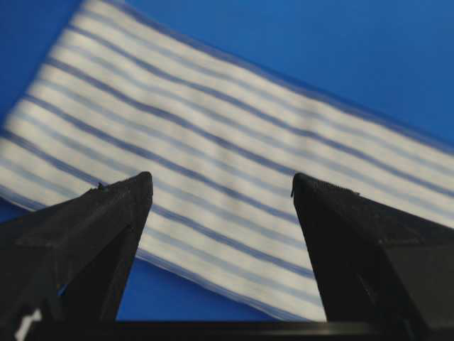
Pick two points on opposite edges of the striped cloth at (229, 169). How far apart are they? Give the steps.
True size ≈ 14.6 cm
Opposite edges: (183, 276), (271, 76)
Size in the image = √((271 - 183)² + (276 - 76)²) = 219 px
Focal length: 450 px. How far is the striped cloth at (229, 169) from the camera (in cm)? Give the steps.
Distance = focal length × true size / size in the image = 450 × 14.6 / 219 = 30.0 cm
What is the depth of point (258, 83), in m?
0.31
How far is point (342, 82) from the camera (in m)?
0.32
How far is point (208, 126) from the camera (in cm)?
29.0
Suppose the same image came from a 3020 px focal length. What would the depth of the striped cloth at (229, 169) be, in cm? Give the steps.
Distance = focal length × true size / size in the image = 3020 × 14.6 / 219 = 201.3 cm
